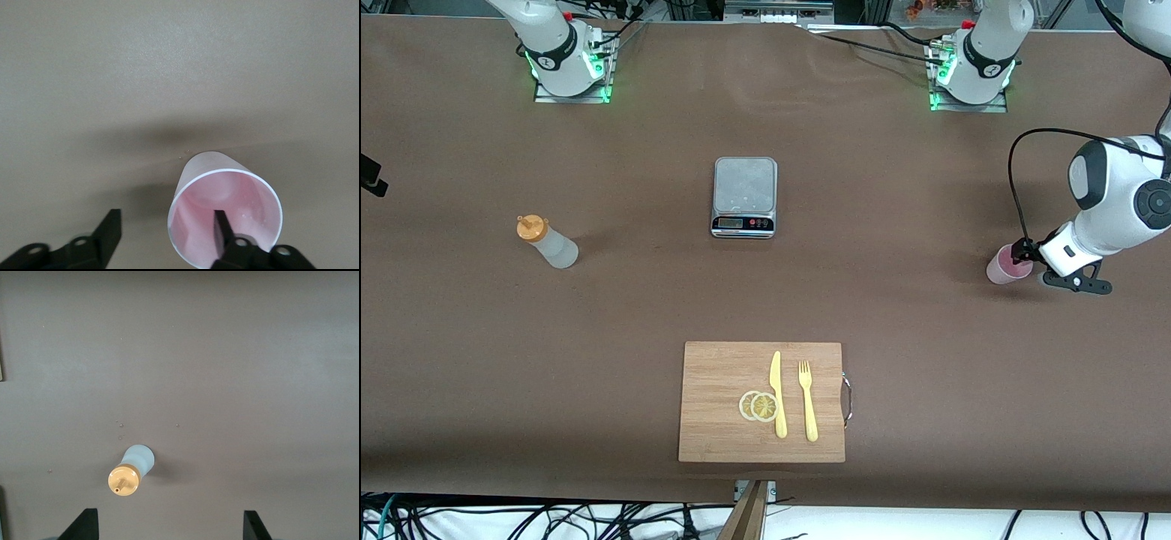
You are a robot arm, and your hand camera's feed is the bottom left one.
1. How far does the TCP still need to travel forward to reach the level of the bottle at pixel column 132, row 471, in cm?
25.8 centimeters
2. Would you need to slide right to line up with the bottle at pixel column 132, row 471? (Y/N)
N
